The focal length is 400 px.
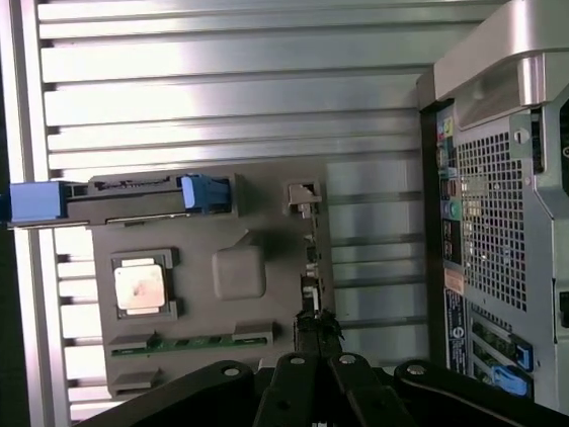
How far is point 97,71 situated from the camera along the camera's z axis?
0.372m

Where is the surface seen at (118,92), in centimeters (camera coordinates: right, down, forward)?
(-15.4, -11.2, 37.2)

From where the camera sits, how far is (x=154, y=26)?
14.52 inches

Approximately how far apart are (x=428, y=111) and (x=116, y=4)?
0.303 m

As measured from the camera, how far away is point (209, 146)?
1.223ft

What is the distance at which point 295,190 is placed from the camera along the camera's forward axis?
24.7 centimetres

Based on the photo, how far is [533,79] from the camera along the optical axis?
209 mm

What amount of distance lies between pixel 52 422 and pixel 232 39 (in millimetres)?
401

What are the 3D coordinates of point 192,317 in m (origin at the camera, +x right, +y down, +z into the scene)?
(-0.084, 0.096, 0.372)

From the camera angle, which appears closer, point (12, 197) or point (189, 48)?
point (12, 197)

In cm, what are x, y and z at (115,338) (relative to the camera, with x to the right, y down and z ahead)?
(-15.3, 11.3, 36.5)

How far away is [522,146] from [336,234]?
18.8 centimetres

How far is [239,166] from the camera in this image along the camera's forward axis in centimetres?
36.9

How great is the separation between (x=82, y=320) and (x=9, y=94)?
22.1 cm

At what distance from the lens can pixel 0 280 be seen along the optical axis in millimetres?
1303

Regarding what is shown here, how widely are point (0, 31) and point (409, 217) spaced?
418 mm

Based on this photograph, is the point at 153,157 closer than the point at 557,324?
No

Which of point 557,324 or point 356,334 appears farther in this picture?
point 356,334

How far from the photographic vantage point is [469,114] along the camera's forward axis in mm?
294

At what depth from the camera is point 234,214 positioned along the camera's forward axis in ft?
1.080

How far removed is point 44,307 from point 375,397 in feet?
1.273
